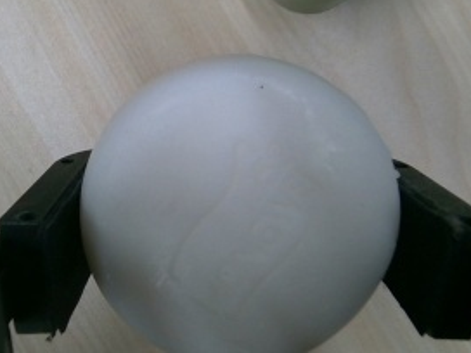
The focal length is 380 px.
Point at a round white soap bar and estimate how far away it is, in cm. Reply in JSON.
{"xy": [239, 201], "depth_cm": 6.6}
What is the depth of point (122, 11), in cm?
15.2
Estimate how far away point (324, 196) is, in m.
0.07
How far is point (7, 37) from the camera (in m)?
0.15
